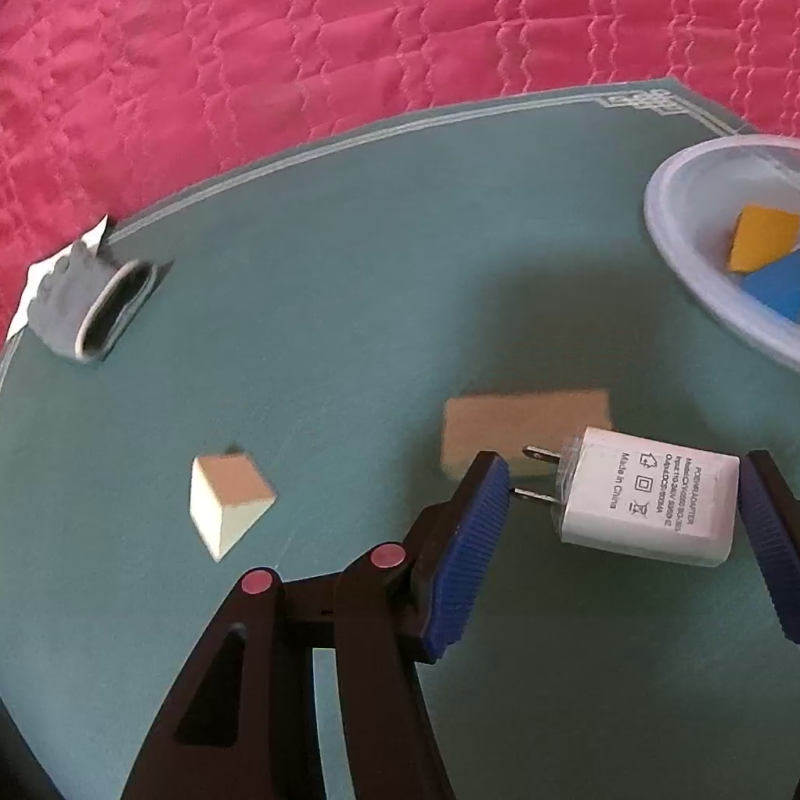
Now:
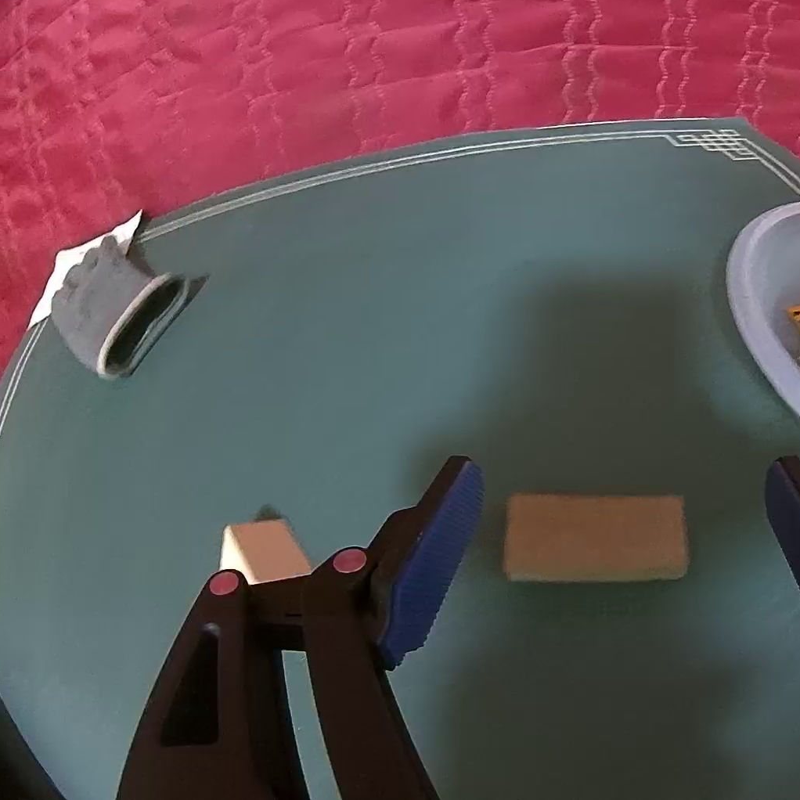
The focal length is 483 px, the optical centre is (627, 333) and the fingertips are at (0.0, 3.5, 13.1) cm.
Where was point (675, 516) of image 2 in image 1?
[603, 406]
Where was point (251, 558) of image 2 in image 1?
[218, 490]
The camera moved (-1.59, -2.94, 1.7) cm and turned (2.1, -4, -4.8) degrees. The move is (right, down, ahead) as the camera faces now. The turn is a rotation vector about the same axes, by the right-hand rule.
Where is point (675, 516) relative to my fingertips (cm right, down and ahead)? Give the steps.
Same point in image 1: (603, 406)
Lens distortion: too large to triangulate
Depth ~ 15.6 cm
Right of the camera ~ 1.6 cm
Down from the camera ~ 6.2 cm
From the fingertips = (right, down, depth) - fingertips = (1.6, 6.2, 15.6) - (0.0, 3.5, 13.1) = (1.6, 2.7, 2.5) cm
Between the fingers? no
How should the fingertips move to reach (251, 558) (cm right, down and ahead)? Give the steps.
Same point in image 1: (218, 490)
Lens distortion: too large to triangulate
Depth ~ 11.7 cm
Right of the camera ~ -13.2 cm
Down from the camera ~ 7.9 cm
From the fingertips = (right, down, depth) - fingertips = (-13.2, 7.9, 11.7) - (0.0, 3.5, 13.1) = (-13.2, 4.4, -1.4) cm
Between the fingers? no
